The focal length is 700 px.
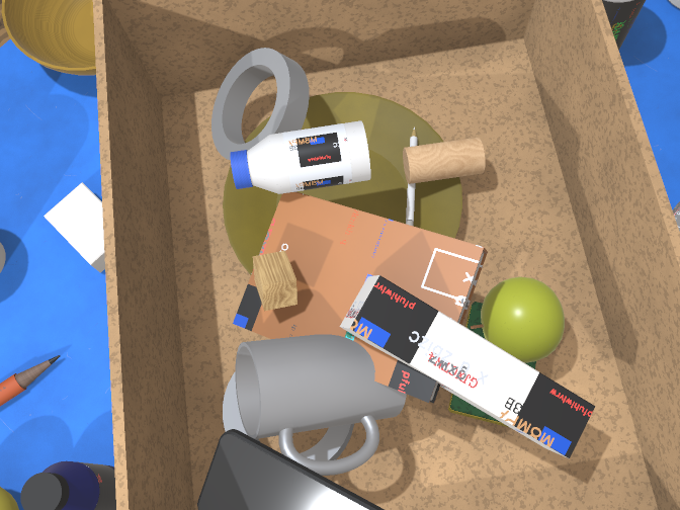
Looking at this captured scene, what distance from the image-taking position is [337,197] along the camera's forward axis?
0.684 meters

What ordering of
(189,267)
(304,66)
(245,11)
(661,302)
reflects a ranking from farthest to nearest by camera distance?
(304,66) > (189,267) > (245,11) > (661,302)

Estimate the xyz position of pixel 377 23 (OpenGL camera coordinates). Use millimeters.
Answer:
(37, 223, -677)

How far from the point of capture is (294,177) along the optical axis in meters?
0.546

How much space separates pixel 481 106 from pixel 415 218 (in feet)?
0.465

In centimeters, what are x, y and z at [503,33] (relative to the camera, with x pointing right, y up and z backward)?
(16.8, 22.8, -72.4)

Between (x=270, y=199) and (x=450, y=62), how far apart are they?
23.9 cm

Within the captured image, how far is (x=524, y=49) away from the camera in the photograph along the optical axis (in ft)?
2.399

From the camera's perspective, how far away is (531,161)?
690mm

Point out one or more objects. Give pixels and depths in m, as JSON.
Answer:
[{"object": "box", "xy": [468, 365], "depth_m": 0.498}, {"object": "book", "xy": [343, 266], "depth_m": 0.544}, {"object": "marker", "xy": [3, 393], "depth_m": 0.630}]

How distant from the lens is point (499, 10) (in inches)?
27.04

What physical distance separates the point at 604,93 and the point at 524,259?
0.563 feet

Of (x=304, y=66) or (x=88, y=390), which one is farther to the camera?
(x=304, y=66)

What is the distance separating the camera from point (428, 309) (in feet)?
1.624

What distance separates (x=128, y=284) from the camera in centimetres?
51.9

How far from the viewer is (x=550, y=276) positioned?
25.65 inches

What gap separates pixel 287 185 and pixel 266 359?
0.140 meters

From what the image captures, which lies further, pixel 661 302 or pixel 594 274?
pixel 594 274
